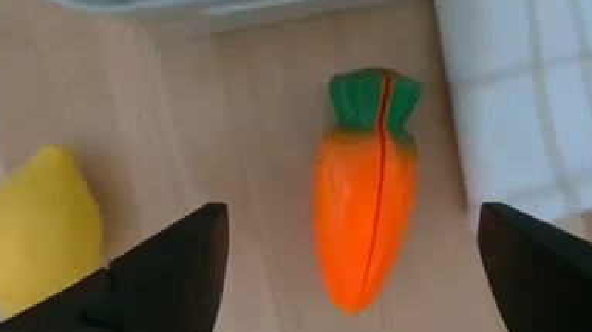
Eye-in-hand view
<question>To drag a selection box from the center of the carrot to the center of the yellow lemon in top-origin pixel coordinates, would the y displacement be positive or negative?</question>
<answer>Positive</answer>
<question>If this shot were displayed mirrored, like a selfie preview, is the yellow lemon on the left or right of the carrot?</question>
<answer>Right</answer>
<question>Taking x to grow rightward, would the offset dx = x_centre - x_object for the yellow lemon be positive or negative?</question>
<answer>Positive</answer>
